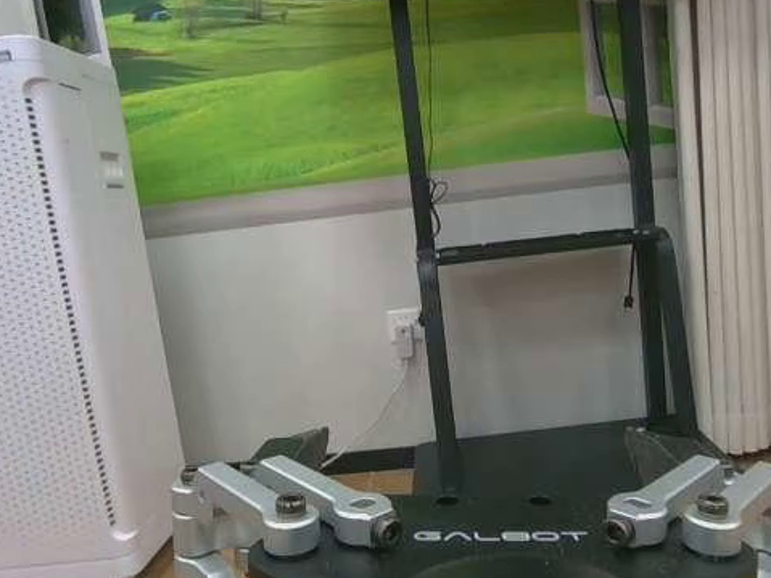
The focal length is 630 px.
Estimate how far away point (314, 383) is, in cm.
167.7
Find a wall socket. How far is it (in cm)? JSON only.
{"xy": [403, 322], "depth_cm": 162.8}
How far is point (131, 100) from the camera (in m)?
1.566
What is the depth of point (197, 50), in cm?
154.6
